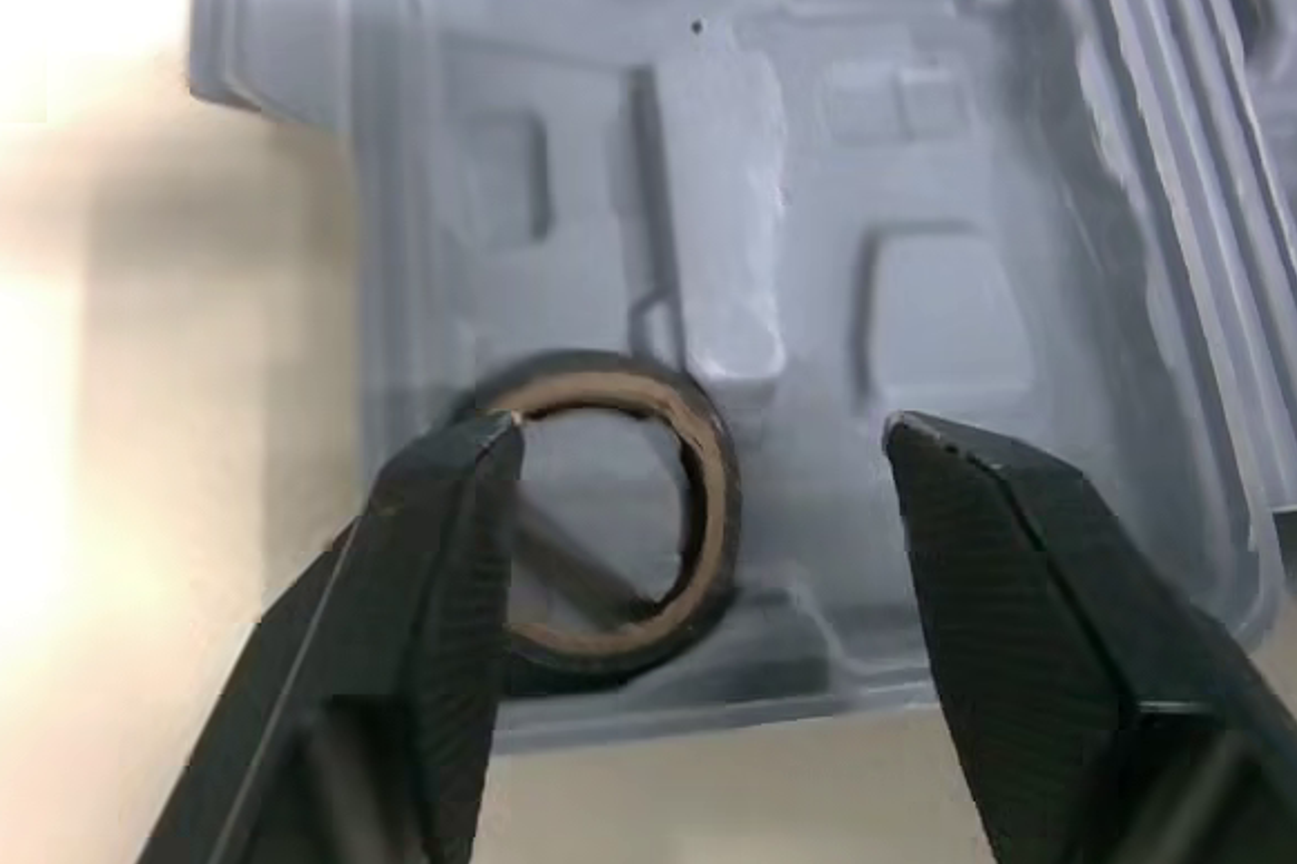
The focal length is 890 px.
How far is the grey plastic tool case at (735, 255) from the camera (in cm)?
13.3
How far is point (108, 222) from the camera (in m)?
0.135
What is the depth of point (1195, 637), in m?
0.061
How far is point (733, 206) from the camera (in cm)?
13.5
